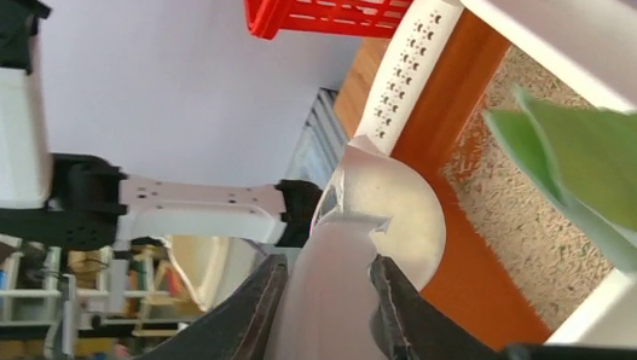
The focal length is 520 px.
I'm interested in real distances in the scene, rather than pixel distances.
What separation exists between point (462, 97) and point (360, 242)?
45.5 cm

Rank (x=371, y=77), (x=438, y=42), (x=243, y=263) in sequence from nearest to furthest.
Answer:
1. (x=438, y=42)
2. (x=371, y=77)
3. (x=243, y=263)

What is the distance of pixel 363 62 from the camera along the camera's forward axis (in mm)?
820

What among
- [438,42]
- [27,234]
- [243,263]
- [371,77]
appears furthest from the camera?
[243,263]

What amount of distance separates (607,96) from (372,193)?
0.483 ft

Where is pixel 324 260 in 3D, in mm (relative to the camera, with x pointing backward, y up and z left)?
(-130, -20, -2)

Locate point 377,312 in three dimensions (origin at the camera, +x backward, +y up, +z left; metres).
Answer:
(-0.103, -0.027, -0.012)

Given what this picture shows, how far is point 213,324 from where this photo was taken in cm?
9.2

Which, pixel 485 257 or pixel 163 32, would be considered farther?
pixel 163 32

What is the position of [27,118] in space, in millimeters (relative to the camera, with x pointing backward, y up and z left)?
(-449, 52, 250)

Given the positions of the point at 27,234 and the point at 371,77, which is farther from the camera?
the point at 371,77

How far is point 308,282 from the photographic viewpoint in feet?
0.393

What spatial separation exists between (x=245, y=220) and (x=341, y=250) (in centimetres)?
50.6

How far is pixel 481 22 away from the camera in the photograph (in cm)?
51.2

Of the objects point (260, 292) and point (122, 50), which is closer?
point (260, 292)

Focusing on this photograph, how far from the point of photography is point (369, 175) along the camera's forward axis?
0.581 ft

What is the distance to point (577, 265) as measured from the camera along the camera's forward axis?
0.423m

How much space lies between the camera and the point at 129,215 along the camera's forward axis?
571mm

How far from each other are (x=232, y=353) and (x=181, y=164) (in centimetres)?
93.1

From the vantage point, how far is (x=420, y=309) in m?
0.099

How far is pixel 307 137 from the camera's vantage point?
3.208 ft

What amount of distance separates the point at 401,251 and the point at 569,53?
175 mm

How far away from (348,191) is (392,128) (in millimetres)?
378
